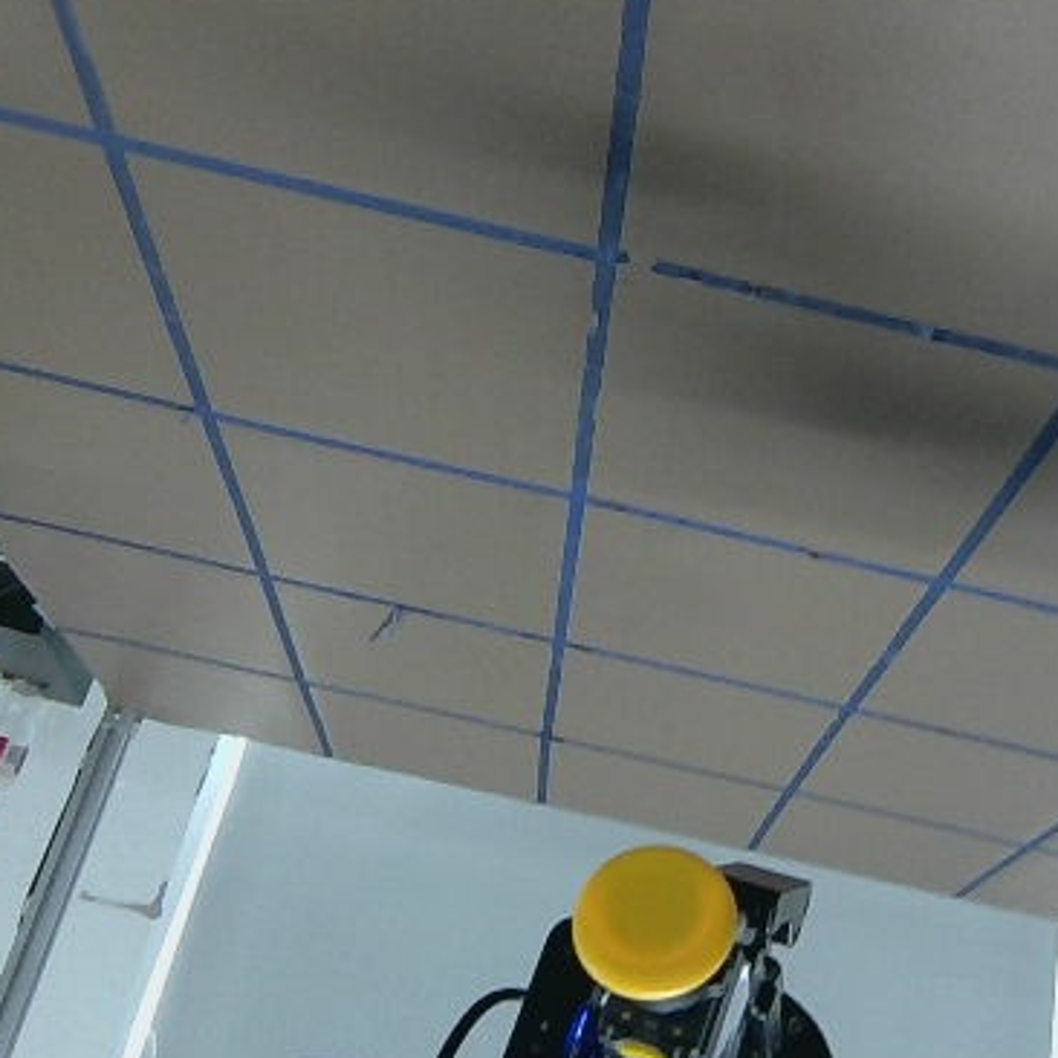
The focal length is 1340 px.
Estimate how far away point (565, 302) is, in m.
0.672
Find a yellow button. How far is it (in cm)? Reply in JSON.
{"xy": [651, 920], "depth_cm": 41.8}
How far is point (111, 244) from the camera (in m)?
0.702
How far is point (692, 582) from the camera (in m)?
0.929
